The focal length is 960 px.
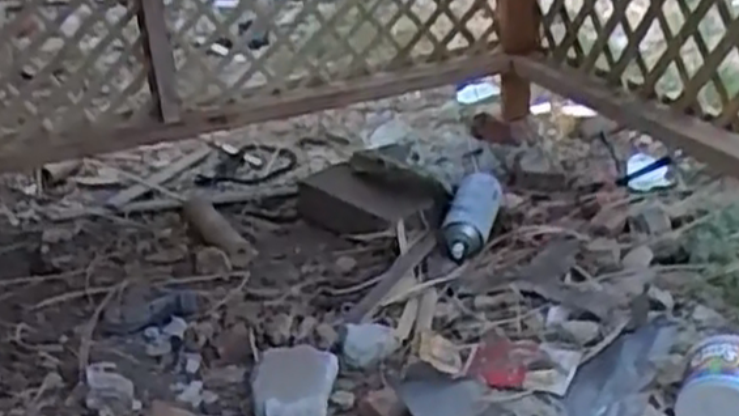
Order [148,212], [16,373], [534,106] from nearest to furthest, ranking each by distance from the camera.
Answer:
[16,373] → [148,212] → [534,106]

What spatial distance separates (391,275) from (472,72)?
52.7 cm

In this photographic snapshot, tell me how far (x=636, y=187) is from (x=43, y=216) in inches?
34.90

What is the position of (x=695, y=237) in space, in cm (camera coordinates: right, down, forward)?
(44.0, 4.0, 131.0)

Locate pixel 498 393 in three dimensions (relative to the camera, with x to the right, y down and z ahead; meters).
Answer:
(0.138, 0.198, 1.020)

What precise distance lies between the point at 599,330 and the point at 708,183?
493 millimetres

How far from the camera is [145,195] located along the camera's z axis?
1437 millimetres

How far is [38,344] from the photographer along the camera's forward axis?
110.8 centimetres

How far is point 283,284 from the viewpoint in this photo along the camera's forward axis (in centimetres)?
124.3

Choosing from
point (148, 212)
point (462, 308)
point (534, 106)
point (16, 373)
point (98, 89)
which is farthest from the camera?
point (98, 89)

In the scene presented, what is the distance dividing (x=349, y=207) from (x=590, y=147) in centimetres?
51.7

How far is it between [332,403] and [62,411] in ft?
0.943

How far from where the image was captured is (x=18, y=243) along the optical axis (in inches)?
51.82

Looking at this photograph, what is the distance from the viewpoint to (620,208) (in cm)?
139.6

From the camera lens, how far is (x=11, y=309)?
1.170m

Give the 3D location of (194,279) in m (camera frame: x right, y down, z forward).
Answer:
(-0.228, 0.093, 1.240)

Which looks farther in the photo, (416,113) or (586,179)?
(416,113)

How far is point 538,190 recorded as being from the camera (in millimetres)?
1440

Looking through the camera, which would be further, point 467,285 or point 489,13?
point 489,13

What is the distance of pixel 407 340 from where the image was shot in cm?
110.4

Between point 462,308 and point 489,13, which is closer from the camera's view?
point 462,308

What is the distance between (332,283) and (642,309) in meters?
0.380

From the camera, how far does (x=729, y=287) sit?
118.8 cm
